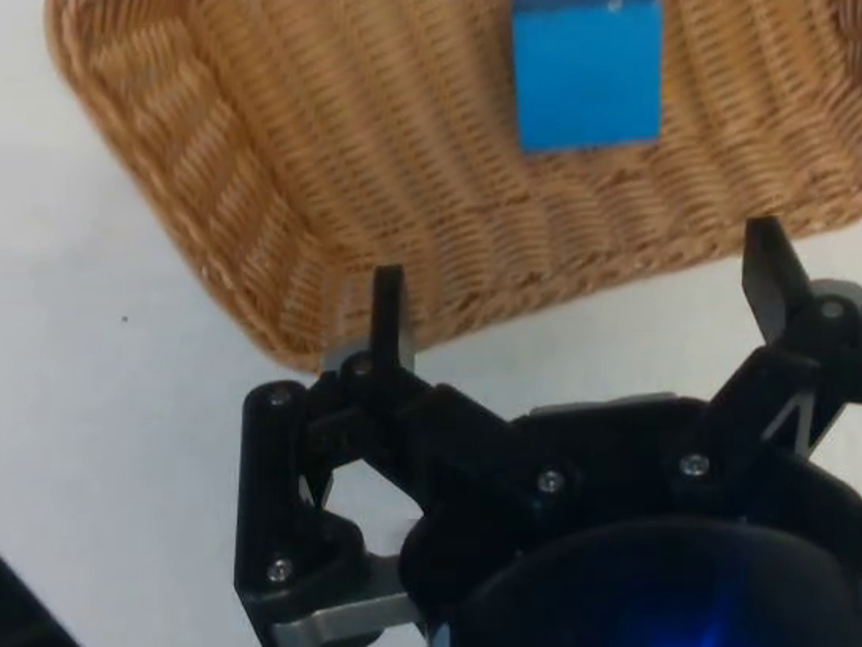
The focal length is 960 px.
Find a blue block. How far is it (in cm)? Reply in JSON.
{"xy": [587, 54], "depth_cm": 33.1}
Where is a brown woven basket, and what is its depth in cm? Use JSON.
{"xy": [309, 143], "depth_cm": 40.9}
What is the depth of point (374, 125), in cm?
40.3
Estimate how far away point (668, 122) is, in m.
0.400
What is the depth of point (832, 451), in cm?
51.3
